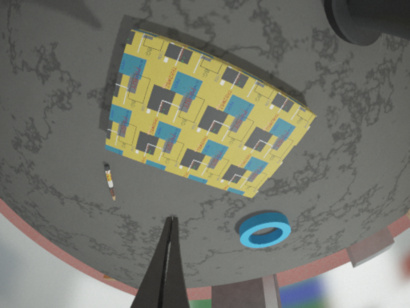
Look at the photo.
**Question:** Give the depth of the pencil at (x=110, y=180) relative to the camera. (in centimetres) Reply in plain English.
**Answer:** The distance between the lens and the pencil at (x=110, y=180) is 29.8 centimetres.

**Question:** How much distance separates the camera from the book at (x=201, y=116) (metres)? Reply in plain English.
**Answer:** The distance from the camera to the book at (x=201, y=116) is 0.206 metres.

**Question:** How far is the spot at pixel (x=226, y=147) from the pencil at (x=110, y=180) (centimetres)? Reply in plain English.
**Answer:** The actual distance between the spot at pixel (x=226, y=147) and the pencil at (x=110, y=180) is close to 20.6 centimetres.

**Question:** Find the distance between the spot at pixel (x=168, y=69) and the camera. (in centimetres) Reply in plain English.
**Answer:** The z-distance from the camera to the spot at pixel (x=168, y=69) is 17.6 centimetres.

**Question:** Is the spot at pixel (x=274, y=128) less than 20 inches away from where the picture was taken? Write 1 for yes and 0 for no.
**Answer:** 1

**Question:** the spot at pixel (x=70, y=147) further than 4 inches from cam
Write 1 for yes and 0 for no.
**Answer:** 1

